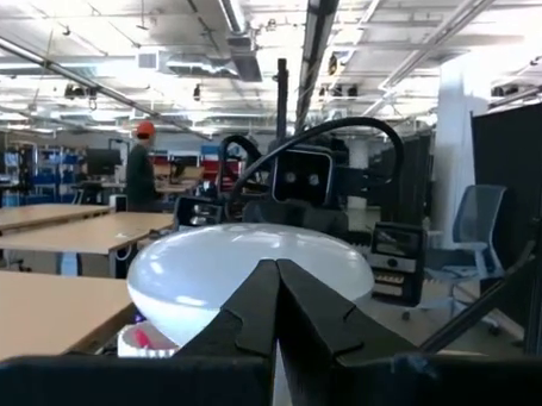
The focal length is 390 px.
- What is the distance between the spot at x=31, y=208 and the spot at x=147, y=236, measured point to point, in m? No need to be exact.
- Roughly 1.6 meters in a straight line.
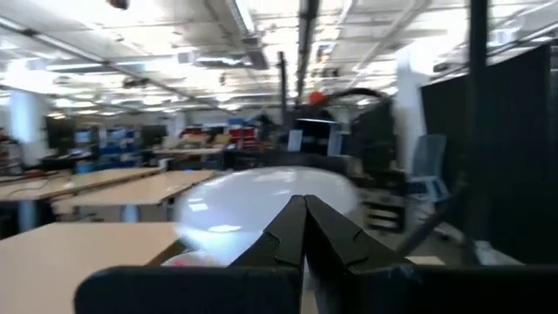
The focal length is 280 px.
- What is the distance between the spot at x=384, y=201 and the spot at x=141, y=219, measured point to point, in m? No need to be exact.
- Roughly 2.2 meters in a straight line.
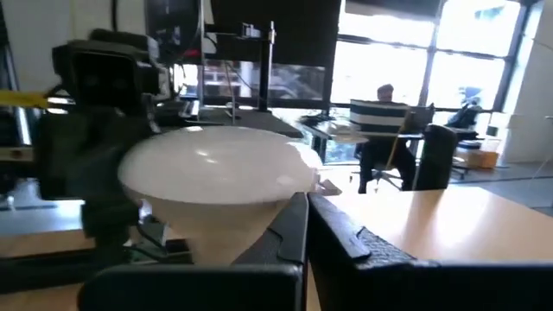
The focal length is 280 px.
- What is the distance between the spot at x=359, y=111 and the spot at x=476, y=193, measured point to point, in m? No need to be exact.
- Roughly 1.1 meters in a straight line.
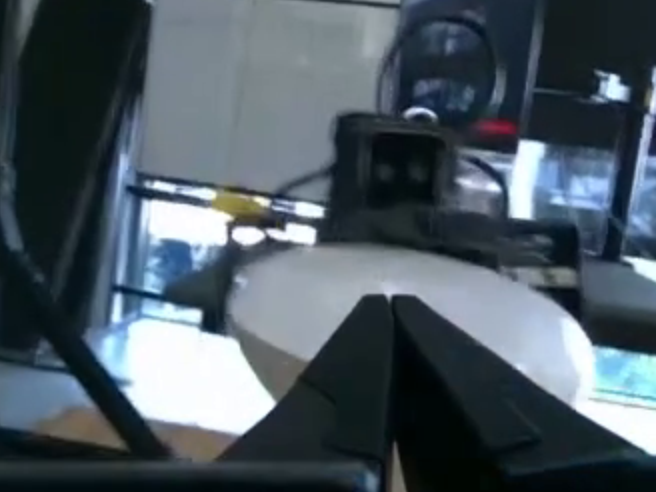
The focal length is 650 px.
- What is the distance between the spot at x=473, y=399 and the spot at x=169, y=211, measured point to point, in m? No need to be exact.
- Roughly 3.1 meters in a straight line.
